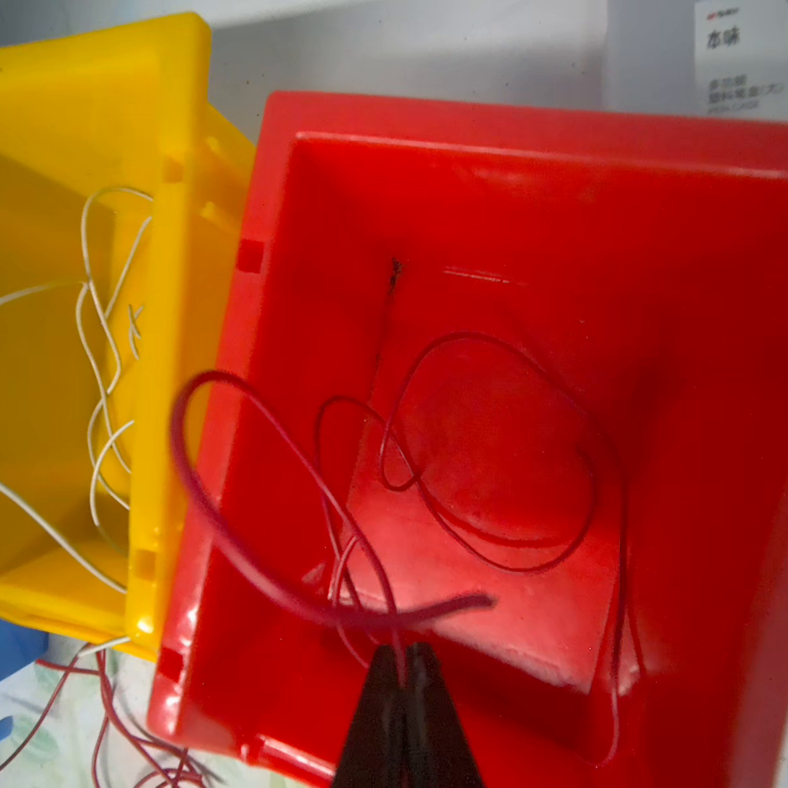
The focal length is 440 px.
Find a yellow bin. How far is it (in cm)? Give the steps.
Position in the image: (2, 132)
Edges: (25, 625), (67, 38)
Apparent size = √((67 − 25)² + (625 − 38)²) = 589 px
True size ≈ 18.0 cm
Distance = focal length × true size ÷ apparent size = 440 × 18.0 ÷ 589 = 13.4 cm
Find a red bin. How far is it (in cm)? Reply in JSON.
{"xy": [659, 211], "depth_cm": 9.2}
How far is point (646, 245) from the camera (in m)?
0.11
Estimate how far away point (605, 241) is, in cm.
11.1
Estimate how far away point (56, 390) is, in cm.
18.6
